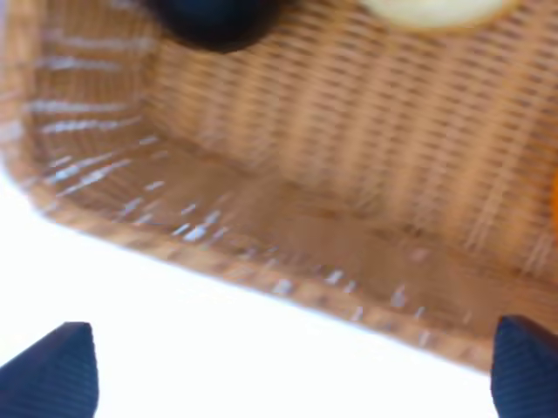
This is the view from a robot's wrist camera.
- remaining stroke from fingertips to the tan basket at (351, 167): 5.1 inches
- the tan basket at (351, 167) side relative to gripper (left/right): Right
